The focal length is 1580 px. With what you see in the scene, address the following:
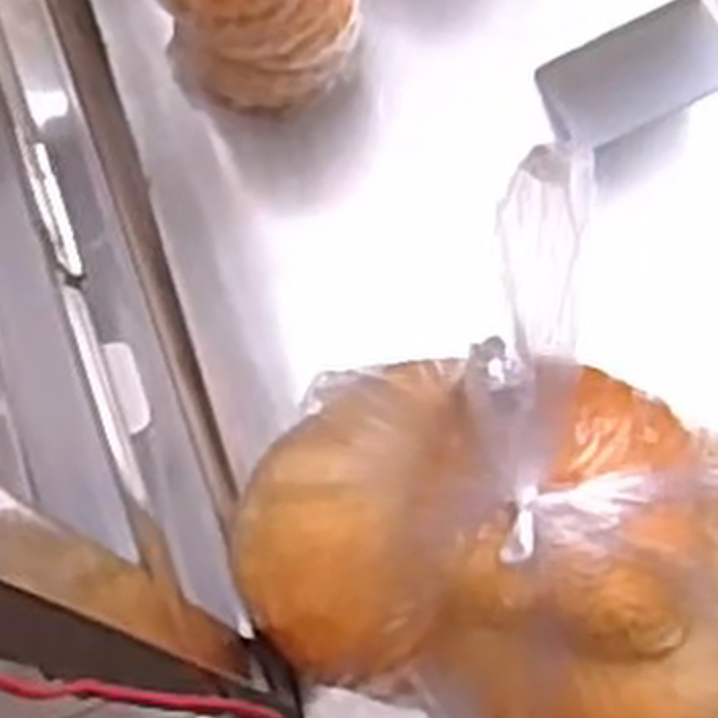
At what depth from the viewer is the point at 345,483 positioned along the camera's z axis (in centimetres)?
63.1

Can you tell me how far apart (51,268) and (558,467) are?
18.6 cm

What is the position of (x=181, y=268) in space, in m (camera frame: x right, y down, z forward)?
(-0.087, -0.045, 0.794)

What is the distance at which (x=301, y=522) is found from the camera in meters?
0.642

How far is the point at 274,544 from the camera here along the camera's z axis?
0.648 meters

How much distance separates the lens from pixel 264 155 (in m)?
0.802

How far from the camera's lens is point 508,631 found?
1.932ft

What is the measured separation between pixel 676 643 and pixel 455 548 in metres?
0.094

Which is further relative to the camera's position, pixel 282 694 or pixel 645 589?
pixel 282 694

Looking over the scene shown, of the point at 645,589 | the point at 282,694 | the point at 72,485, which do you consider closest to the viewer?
the point at 72,485

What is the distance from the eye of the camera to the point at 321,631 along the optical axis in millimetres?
643

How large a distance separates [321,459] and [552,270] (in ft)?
0.486

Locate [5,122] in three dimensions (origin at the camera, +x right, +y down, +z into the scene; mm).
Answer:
(-116, -78, 530)

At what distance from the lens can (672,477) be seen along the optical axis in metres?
0.578

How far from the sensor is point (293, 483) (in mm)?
644

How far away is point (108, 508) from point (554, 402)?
158mm

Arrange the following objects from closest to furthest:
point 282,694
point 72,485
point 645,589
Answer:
point 72,485
point 645,589
point 282,694

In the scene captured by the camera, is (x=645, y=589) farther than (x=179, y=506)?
No

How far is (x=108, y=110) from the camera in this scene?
79.9 cm

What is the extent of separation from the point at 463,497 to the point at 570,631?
0.215 ft

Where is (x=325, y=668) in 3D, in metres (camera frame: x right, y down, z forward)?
(-0.013, 0.123, 0.644)

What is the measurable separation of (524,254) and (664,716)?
20.3 cm
